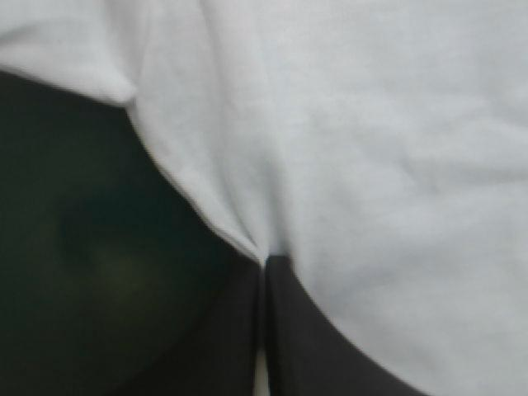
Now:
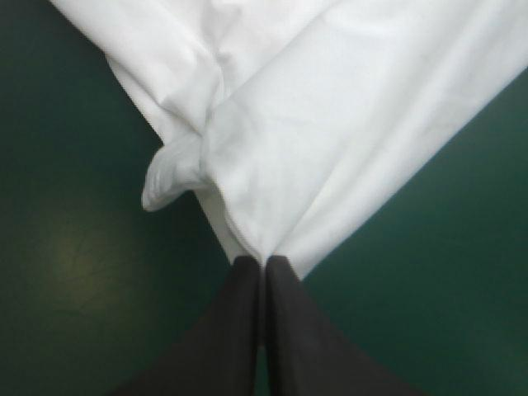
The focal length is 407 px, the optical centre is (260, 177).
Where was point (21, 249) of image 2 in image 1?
out of view
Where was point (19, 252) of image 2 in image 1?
out of view
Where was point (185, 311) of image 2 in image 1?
out of view
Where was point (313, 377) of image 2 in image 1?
on the gripper
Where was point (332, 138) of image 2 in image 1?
out of view
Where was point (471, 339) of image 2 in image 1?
out of view
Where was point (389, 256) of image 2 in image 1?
out of view
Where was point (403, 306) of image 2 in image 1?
out of view
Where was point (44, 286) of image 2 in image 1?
out of view
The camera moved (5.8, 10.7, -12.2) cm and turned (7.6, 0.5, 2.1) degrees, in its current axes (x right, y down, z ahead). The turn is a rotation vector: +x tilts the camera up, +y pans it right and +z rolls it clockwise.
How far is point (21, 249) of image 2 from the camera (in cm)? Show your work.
In image 1: out of view, so can't triangulate
Estimated depth ~ 23.8 cm
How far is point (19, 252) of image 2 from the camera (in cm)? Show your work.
In image 1: out of view, so can't triangulate
Estimated depth ~ 23.8 cm
